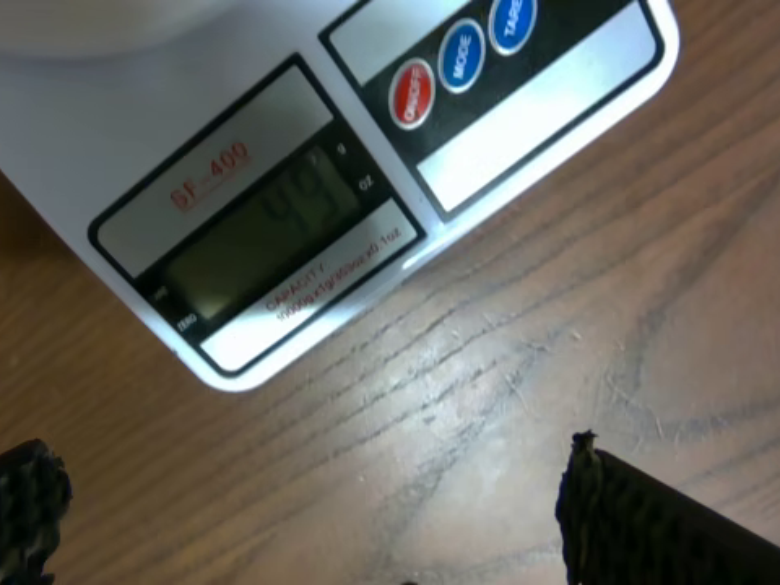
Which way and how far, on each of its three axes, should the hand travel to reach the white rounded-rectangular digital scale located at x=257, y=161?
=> 0.014 metres left / 0.044 metres up / 0.060 metres forward
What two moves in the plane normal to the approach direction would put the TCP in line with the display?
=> 0.007 metres left / 0.029 metres up
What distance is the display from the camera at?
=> 0.135 metres
